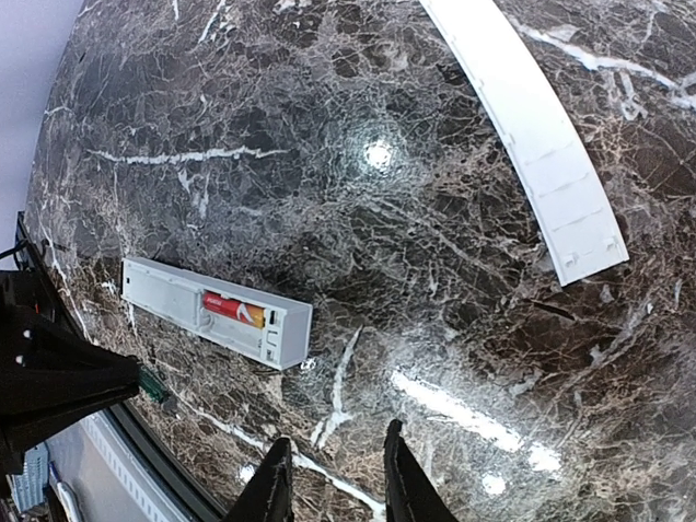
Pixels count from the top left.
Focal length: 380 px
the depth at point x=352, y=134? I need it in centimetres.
approx. 16.8 centimetres
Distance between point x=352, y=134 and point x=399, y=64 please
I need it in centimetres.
approx. 4.0 centimetres
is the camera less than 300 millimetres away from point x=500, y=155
yes
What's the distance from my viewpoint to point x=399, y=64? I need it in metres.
approx. 0.156 metres
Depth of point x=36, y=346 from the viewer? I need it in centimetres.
approx. 14.6 centimetres
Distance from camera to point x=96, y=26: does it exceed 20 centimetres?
yes
